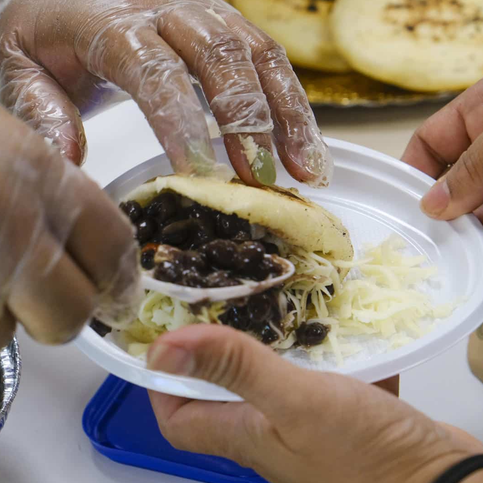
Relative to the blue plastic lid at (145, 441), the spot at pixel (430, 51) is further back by 17.2cm.
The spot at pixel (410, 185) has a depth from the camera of 47.3cm.
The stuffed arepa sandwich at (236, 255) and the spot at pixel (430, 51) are 30.0cm apart.
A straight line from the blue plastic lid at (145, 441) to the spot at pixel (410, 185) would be 18.6cm long.
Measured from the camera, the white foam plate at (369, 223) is 47.6cm away.
